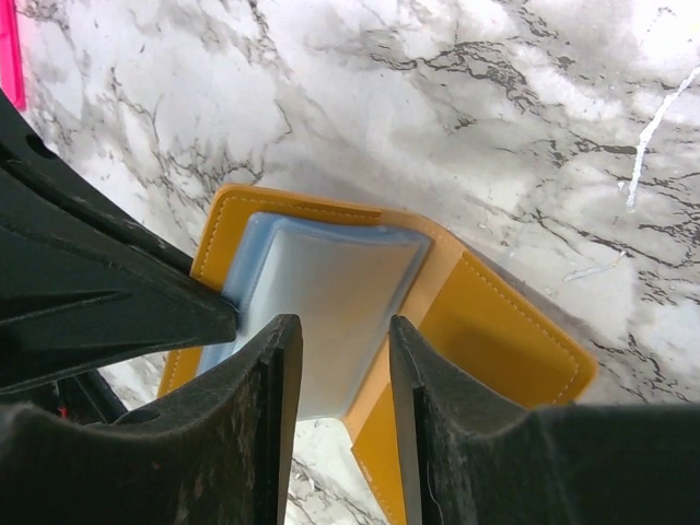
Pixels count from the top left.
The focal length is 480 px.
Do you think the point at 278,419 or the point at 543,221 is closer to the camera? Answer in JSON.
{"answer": "point at 278,419"}
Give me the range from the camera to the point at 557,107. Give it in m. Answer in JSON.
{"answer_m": 0.146}
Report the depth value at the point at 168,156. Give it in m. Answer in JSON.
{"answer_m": 0.273}
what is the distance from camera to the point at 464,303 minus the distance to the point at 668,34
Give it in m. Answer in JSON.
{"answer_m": 0.037}
